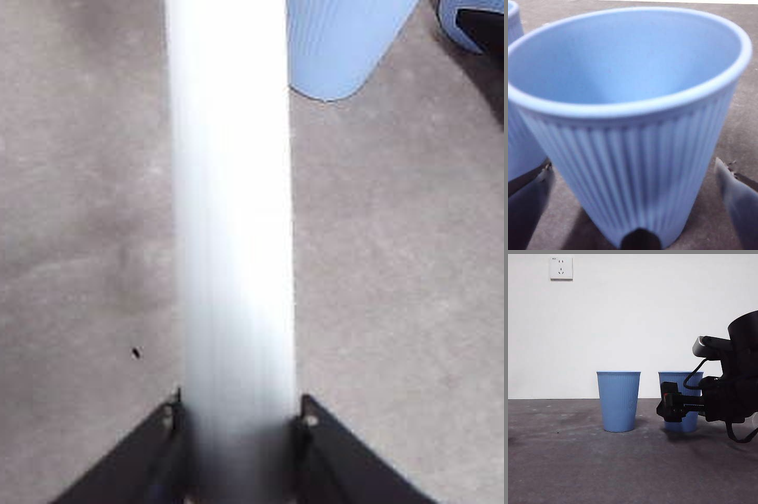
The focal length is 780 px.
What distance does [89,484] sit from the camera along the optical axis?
9.8cm

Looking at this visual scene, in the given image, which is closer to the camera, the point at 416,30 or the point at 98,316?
the point at 98,316

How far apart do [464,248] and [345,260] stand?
2.62 inches

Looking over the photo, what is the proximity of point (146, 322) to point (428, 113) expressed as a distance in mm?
207

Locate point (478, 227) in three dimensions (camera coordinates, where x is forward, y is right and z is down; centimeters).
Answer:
(42.7, 12.2, -1.3)

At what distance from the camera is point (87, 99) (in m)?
0.42

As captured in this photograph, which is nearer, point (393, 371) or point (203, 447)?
point (203, 447)

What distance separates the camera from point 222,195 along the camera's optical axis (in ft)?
0.37

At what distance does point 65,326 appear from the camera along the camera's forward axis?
367 millimetres

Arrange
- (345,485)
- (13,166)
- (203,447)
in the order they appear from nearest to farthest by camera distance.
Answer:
(345,485), (203,447), (13,166)

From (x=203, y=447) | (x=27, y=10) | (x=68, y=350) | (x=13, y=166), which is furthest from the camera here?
(x=27, y=10)

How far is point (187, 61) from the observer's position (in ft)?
0.37

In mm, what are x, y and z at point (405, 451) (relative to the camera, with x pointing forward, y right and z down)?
(366, 72, 93)

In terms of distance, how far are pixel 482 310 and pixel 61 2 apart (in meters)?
0.29

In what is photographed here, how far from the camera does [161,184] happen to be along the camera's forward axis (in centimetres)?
40.9

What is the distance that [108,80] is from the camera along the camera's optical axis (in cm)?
43.3

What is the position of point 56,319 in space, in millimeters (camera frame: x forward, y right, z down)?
(367, -92, 32)

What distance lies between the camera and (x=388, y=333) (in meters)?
0.39

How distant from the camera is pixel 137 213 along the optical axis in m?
0.40

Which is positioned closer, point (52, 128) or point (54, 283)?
point (54, 283)

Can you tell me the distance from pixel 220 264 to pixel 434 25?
41.5 centimetres
